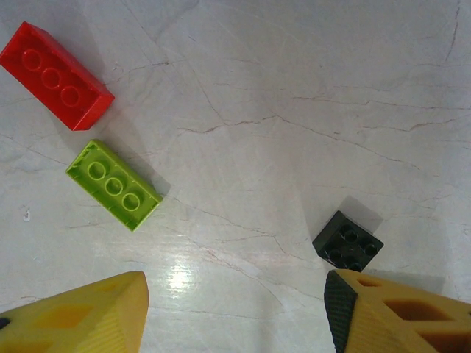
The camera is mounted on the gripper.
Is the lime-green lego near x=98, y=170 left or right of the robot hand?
left
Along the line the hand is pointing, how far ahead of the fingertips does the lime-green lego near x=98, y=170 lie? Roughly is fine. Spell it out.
twelve centimetres
